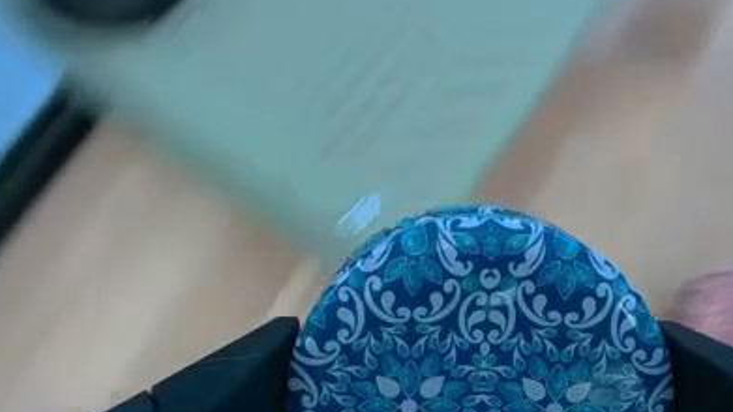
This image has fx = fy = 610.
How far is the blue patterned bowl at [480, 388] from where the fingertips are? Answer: roughly 1.8cm
